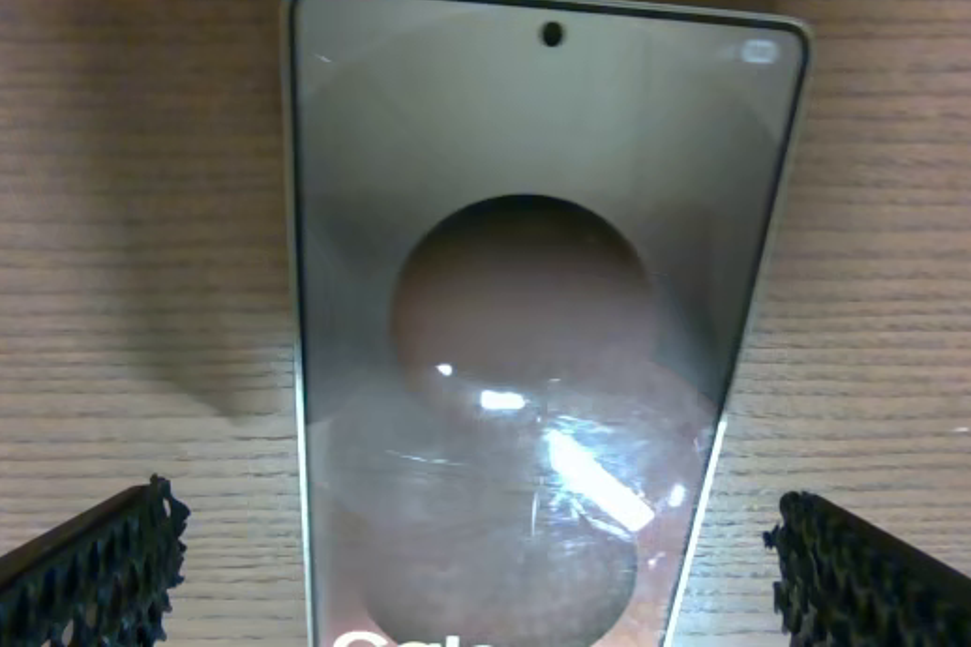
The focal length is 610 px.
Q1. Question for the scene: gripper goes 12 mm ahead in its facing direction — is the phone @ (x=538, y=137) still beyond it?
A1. yes

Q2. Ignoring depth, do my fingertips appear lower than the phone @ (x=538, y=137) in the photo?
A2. yes

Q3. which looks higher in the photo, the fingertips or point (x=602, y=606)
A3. the fingertips

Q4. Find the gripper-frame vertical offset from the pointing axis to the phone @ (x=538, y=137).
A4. up by 55 mm

